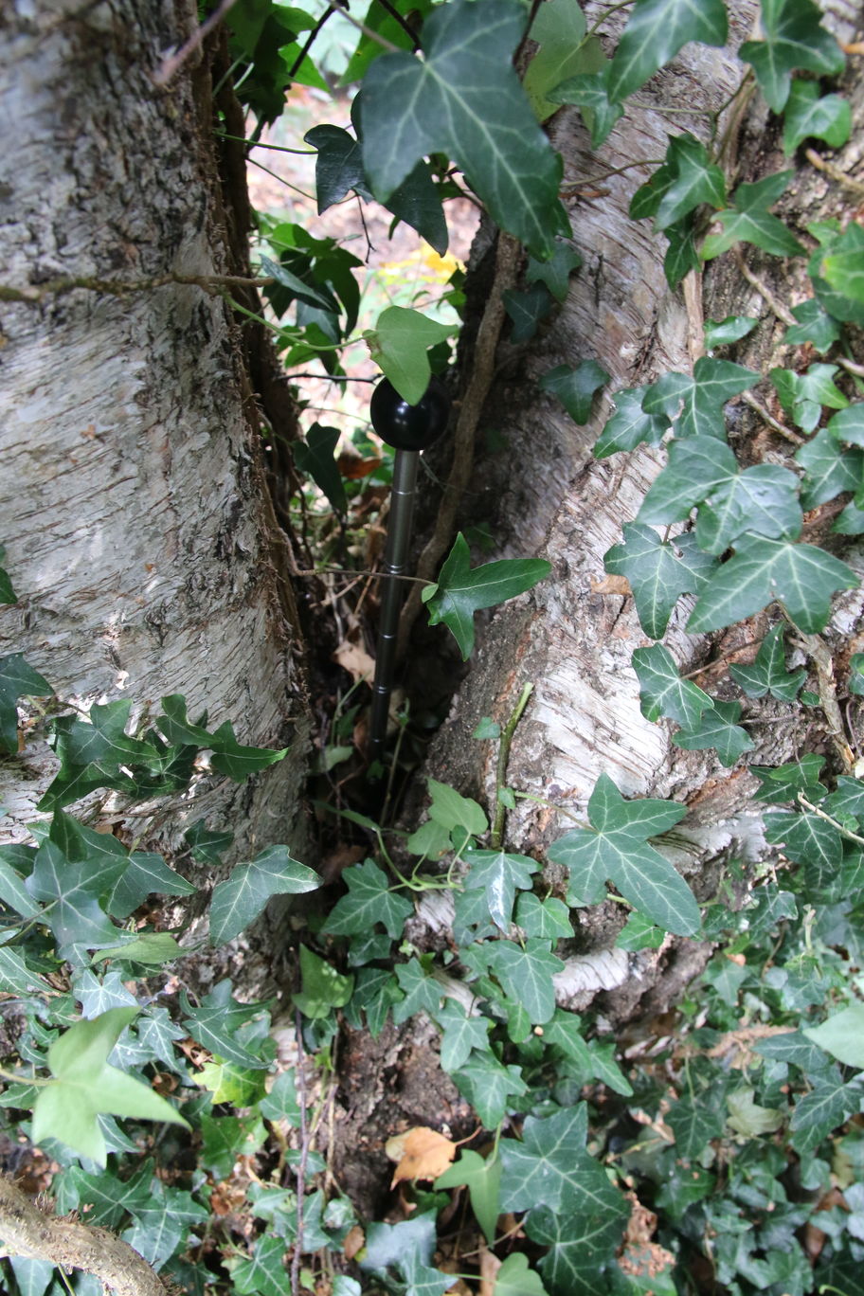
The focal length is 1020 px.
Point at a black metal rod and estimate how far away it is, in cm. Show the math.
Location: (392, 592)
Edges: (374, 758), (408, 450)
Apparent size = sqrt((408 - 374)^2 + (758 - 450)^2) = 310 px
Real size: about 15.8 cm
Distance = focal length * real size / apparent size = 1020 * 15.8 / 310 = 52.0 cm
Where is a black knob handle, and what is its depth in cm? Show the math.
Location: (409, 416)
Edges: (370, 418), (448, 414)
Apparent size = sqrt((448 - 370)^2 + (418 - 414)^2) = 78 px
Real size: about 3.5 cm
Distance = focal length * real size / apparent size = 1020 * 3.5 / 78 = 45.8 cm
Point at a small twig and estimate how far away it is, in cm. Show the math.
Location: (466, 428)
Edges: (401, 657), (513, 238)
Apparent size = sqrt((513 - 401)^2 + (657 - 238)^2) = 434 px
Real size: about 22.4 cm
Distance = focal length * real size / apparent size = 1020 * 22.4 / 434 = 52.6 cm
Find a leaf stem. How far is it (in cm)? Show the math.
Location: (503, 765)
Edges: (493, 848), (524, 684)
Apparent size = sqrt((524 - 493)^2 + (848 - 684)^2) = 167 px
Real size: about 8.0 cm
Distance = focal length * real size / apparent size = 1020 * 8.0 / 167 = 48.9 cm
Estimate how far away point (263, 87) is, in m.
0.496
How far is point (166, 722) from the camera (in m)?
0.422
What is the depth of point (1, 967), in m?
0.449
